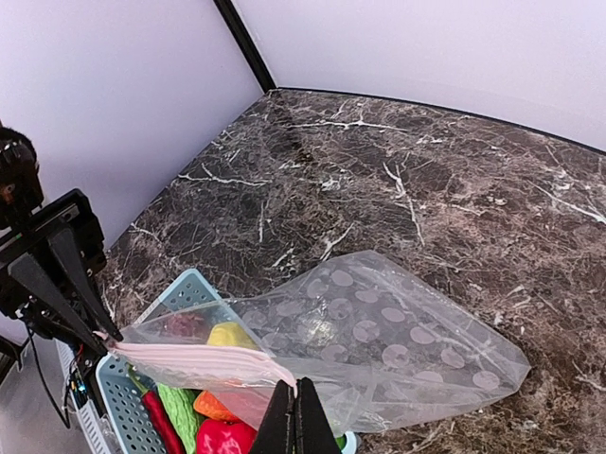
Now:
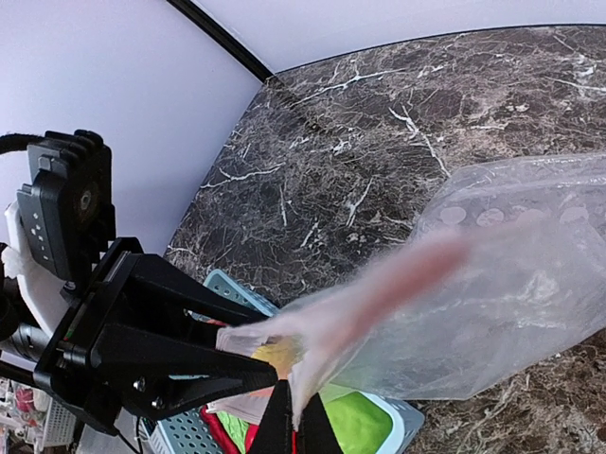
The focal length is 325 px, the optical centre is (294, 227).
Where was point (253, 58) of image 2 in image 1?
[263, 66]
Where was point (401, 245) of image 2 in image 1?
[365, 291]
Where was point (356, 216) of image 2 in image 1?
[331, 253]
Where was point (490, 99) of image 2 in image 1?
[475, 185]
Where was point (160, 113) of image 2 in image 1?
[161, 92]
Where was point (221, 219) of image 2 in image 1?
[194, 215]
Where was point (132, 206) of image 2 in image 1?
[107, 175]
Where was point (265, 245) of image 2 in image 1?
[236, 254]
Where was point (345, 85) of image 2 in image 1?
[346, 126]
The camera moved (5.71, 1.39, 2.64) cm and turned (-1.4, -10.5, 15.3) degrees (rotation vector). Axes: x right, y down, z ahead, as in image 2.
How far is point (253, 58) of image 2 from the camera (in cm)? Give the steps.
Match in image 1: (263, 66)
Lens distortion: too large to triangulate
Depth ≈ 79.7 cm
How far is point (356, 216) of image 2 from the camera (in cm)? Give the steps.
Match in image 1: (331, 253)
Lens distortion: small
Corrected for the turn = (331, 253) rotated by (1.4, 10.5, -15.3) degrees = (397, 227)
Shift in x = 397 - 356 = 41 px
Pixels from centre = 397 - 294 = 103 px
Depth = (focal length × move right - pixels from centre × move ahead) / shift = (325 × 5.71 - 103 × 2.64) / 41 = (1855.75 - 271.92) / 41 = 1583.83 / 41 = 38.6 cm
